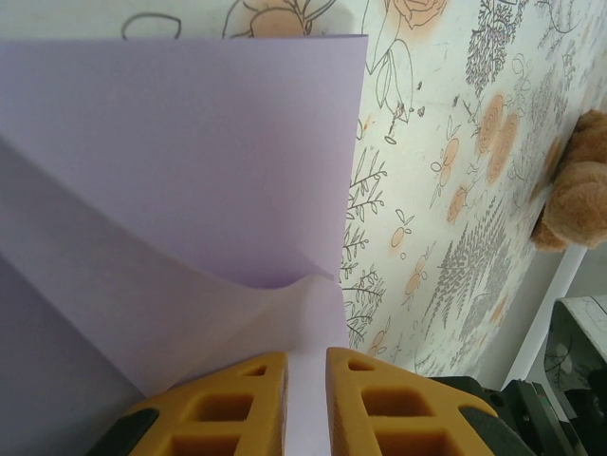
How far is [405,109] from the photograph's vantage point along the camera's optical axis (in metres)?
0.108

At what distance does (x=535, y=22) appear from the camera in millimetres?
168

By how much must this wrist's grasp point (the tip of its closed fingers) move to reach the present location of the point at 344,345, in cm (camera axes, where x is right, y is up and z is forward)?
(1.2, -0.2, 2.4)

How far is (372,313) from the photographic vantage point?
0.148 m

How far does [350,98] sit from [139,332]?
66 mm

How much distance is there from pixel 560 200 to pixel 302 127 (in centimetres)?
34.1

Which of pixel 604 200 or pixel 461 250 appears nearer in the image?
pixel 461 250

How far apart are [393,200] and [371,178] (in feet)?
0.067

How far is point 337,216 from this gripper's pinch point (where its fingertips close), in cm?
3.9

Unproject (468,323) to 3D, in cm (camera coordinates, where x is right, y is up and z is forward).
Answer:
(15.3, -8.6, 33.6)

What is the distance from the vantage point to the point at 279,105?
0.071 m

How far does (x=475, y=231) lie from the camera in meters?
0.228

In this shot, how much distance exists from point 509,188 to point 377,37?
21.6 cm

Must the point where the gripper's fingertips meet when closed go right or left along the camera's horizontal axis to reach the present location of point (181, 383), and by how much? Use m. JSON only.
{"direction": "left", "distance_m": 0.025}

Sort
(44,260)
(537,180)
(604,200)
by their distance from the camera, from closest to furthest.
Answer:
(44,260) → (604,200) → (537,180)

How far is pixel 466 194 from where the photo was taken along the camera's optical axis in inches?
7.25

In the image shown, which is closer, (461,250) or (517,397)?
(517,397)

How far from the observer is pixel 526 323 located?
66.6 cm

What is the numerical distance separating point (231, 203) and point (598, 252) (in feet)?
2.366

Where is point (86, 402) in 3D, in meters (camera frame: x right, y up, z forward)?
(-0.036, -0.029, 0.062)

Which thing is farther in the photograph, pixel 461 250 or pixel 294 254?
pixel 461 250

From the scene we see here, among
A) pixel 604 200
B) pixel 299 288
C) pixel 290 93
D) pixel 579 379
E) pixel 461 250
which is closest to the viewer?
pixel 290 93

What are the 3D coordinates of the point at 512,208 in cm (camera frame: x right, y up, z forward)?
(17.0, 1.6, 29.6)

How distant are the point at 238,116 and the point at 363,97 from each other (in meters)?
0.038

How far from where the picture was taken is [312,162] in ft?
0.277

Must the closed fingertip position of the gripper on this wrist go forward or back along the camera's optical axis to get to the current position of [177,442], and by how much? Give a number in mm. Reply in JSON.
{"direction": "back", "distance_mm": 35}

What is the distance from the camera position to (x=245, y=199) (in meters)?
0.074
